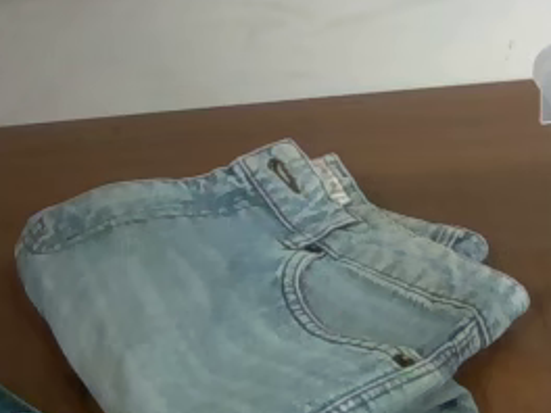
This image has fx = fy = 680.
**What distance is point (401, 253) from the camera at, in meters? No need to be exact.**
0.36 m

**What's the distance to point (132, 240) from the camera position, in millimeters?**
363 mm

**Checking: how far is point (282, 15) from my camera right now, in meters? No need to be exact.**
0.59 m

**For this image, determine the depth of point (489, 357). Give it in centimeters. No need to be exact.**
33 cm

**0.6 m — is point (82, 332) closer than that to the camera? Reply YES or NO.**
YES

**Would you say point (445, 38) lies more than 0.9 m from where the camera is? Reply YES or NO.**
NO

